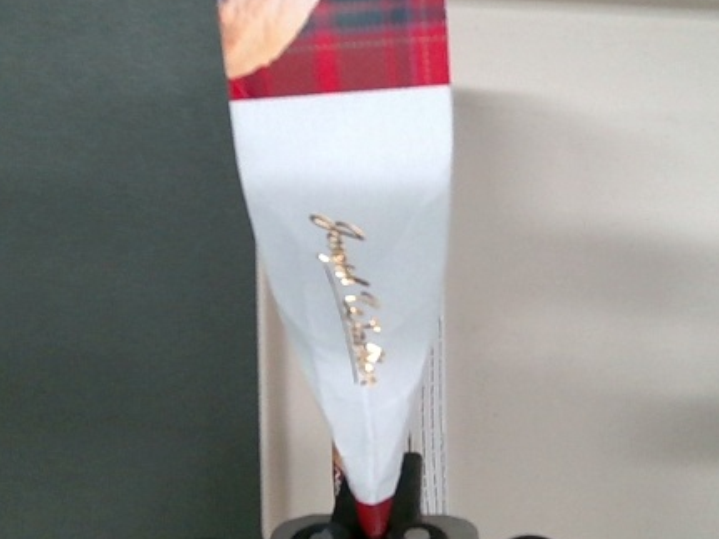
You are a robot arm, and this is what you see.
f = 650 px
<question>How do the red cookie box at (347, 231) and the tray at (689, 281) compare, which is closer to the camera?</question>
<answer>The red cookie box.</answer>
<question>Is the spot at pixel (157, 387) nearer the camera than the spot at pixel (412, 136), or is it the reverse?</question>
<answer>The spot at pixel (412, 136).</answer>
<question>Give me the range from the camera to the spot at pixel (491, 262). Give it in cm.</question>
<answer>27 cm.</answer>
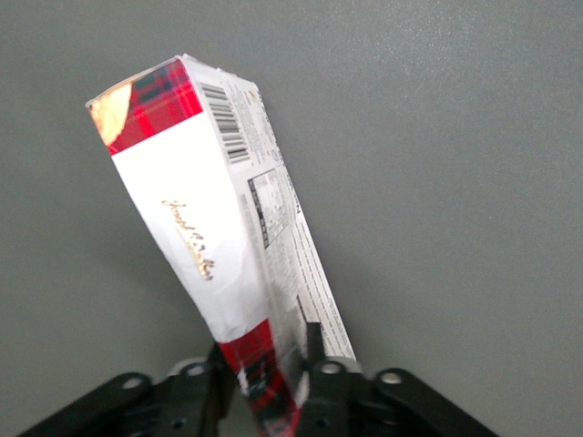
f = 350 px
<question>How do the spot at pixel (268, 276) and the spot at pixel (403, 332) compare, which is closer to the camera?</question>
<answer>The spot at pixel (268, 276).</answer>
<question>Is the red cookie box at (218, 246) nearer the camera than the spot at pixel (311, 172), or is it the reverse?</question>
<answer>The red cookie box at (218, 246).</answer>
<question>Give me the range from the camera to the spot at pixel (559, 31). Give it in cm.</question>
<answer>17 cm.</answer>
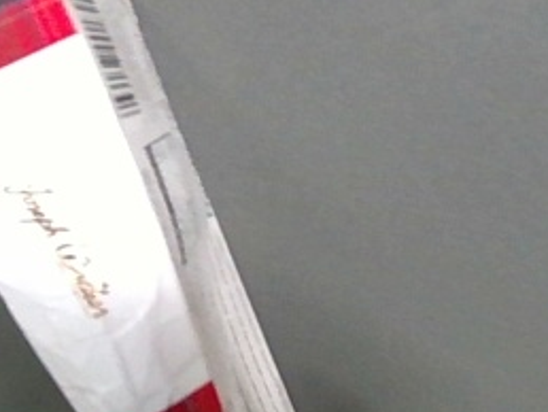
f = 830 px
<question>How do the spot at pixel (35, 304) and the spot at pixel (453, 13) compare, which is closer to the camera?</question>
<answer>The spot at pixel (35, 304).</answer>
<question>Is the spot at pixel (115, 387) nearer the camera than the spot at pixel (302, 294), or is it the reverse?</question>
<answer>The spot at pixel (115, 387).</answer>
<question>Give me the range from the camera to the red cookie box at (147, 381). Give it in cm.</question>
<answer>16 cm.</answer>
